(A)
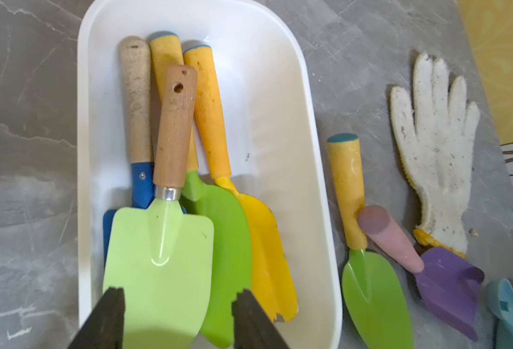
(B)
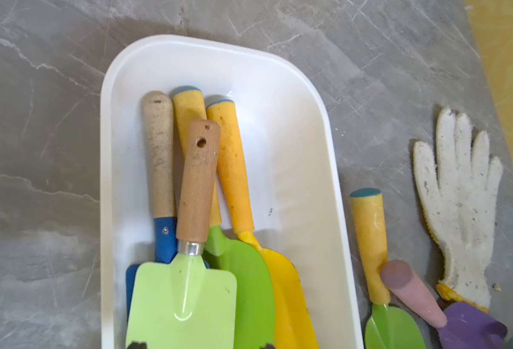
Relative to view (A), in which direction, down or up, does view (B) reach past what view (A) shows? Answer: up
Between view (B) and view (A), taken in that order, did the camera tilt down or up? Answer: down
